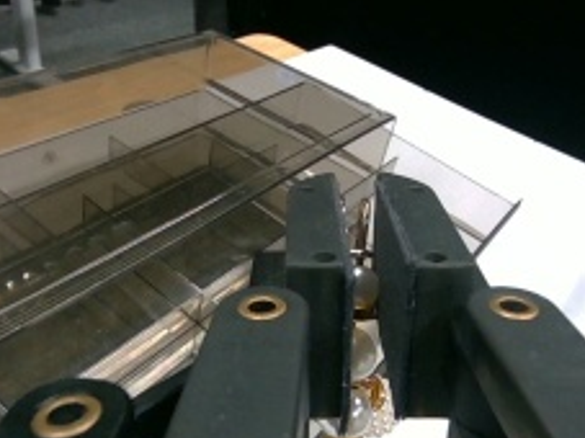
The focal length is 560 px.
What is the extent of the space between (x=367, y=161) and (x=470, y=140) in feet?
0.888

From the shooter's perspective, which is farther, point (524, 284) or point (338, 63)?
point (338, 63)

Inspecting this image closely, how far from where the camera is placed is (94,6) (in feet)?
8.282

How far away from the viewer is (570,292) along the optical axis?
1.219ft

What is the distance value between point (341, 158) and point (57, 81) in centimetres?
14.3

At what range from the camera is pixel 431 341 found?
85 mm

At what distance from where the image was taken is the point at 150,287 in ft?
0.675

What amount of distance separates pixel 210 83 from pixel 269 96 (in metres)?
0.052

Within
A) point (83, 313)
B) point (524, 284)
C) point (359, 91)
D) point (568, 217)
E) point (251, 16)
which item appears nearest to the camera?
point (83, 313)

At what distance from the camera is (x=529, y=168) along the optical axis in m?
0.500

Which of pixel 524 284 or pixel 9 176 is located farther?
pixel 524 284

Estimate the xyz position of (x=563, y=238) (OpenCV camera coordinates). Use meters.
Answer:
(0.208, 0.015, 0.419)

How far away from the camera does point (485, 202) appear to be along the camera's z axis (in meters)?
0.269

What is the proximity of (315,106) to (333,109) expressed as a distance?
0.011 metres

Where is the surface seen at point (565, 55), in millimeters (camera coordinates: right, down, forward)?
(438, -262, 887)

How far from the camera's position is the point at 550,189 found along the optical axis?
47.5 centimetres

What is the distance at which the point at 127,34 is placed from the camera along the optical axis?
7.702 ft

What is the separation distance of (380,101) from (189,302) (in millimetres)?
406

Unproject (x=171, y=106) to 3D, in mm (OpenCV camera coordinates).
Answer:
(-72, -67, 342)

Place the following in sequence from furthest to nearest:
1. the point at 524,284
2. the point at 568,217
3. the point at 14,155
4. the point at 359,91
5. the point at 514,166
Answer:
the point at 359,91 > the point at 514,166 > the point at 568,217 > the point at 524,284 > the point at 14,155

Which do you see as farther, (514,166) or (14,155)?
(514,166)

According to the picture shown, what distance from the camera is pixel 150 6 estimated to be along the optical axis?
2.629 metres

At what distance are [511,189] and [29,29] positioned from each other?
1757 millimetres
